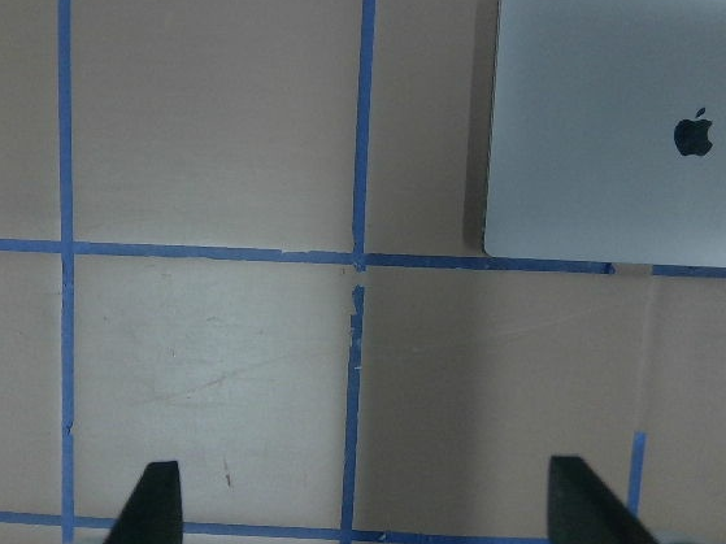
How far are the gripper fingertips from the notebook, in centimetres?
40.0 centimetres.
